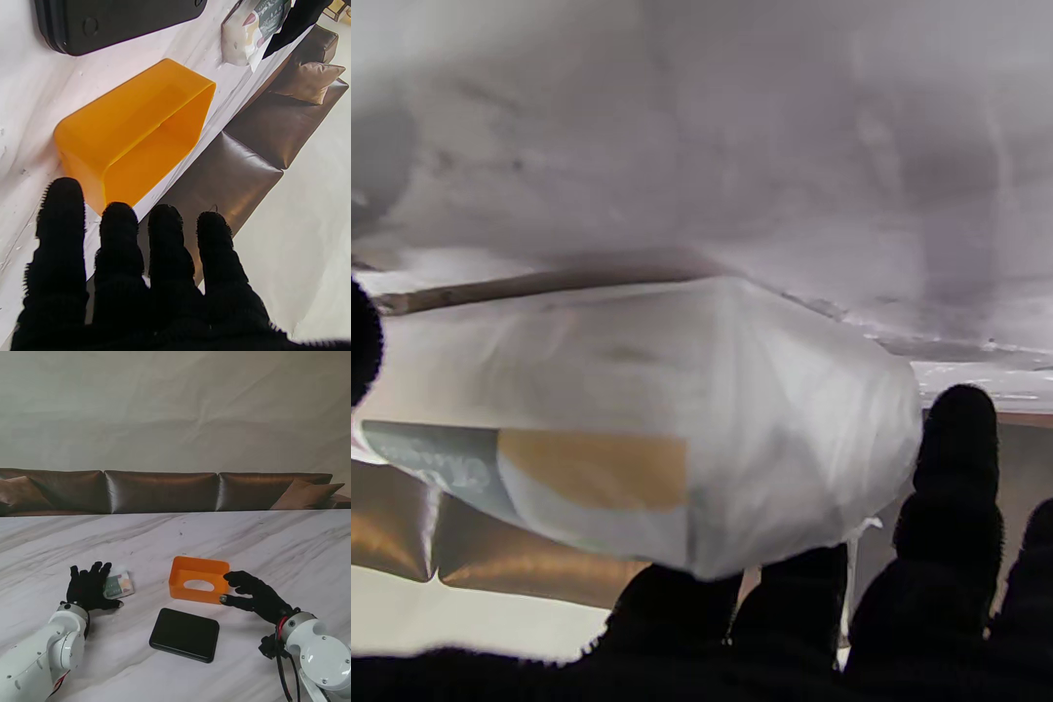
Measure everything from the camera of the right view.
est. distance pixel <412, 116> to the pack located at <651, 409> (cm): 3.9
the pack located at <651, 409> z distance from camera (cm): 6.9
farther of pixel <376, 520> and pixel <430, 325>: pixel <376, 520>
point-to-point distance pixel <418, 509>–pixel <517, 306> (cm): 54.8
